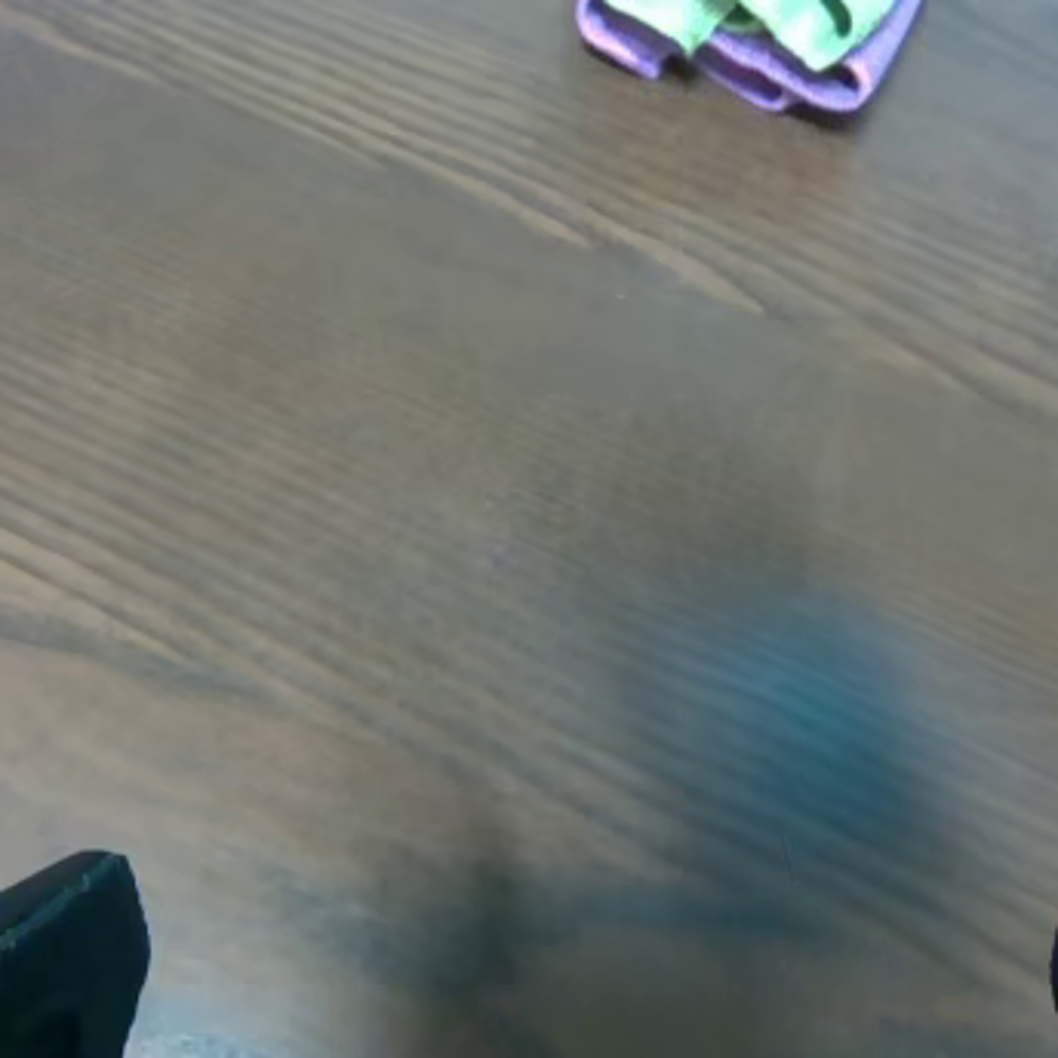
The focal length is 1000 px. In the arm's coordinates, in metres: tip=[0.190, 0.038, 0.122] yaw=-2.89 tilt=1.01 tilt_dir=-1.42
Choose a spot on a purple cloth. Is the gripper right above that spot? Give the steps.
Purple cloth: at (758, 72)
Going straight down, the gripper lands at: (478, 1042)
Gap right in the image ~ 0.083 m
Gap up in the image ~ 0.332 m
Image right, in the arm's axes = (cos(yaw), sin(yaw)) = (cos(-2.89), sin(-2.89)) = (-0.969, -0.249)
Image up, in the arm's axes = (-sin(yaw), cos(yaw)) = (0.249, -0.969)
Move = gap right * image right + gap up * image up = 0.083 * (-0.969, -0.249) + 0.332 * (0.249, -0.969) = (0.002, -0.342) m
Goal = tip + move = (0.190, 0.038) + (0.002, -0.342) = (0.192, -0.304) m
Distance to move = sqrt(0.002**2 + (-0.342)**2) = 0.342 m
Lined up (within 0.02 m)? 0.342 >= 0.02, so no
